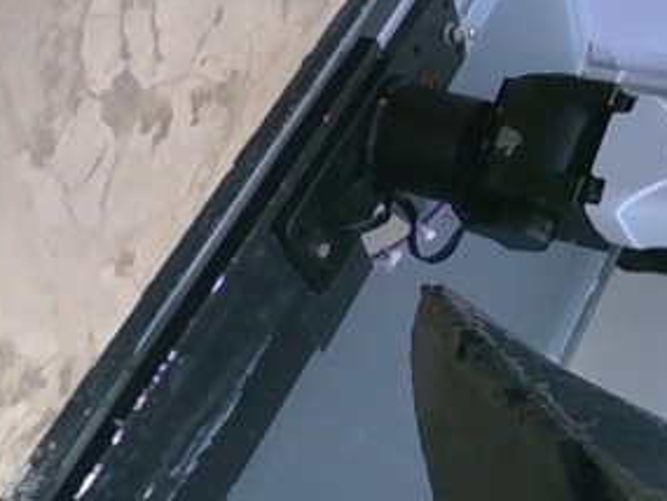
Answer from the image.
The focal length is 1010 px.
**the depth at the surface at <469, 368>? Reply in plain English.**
Maybe 4.7 inches.

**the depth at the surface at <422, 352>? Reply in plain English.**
Maybe 5.6 inches.

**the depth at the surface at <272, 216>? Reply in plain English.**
Maybe 21.1 inches.

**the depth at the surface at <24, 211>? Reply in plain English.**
Maybe 15.3 inches.

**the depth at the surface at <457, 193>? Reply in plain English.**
Maybe 21.6 inches.

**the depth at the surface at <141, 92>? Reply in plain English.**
Maybe 16.8 inches.

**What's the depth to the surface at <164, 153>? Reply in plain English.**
It's roughly 17.8 inches from the lens.

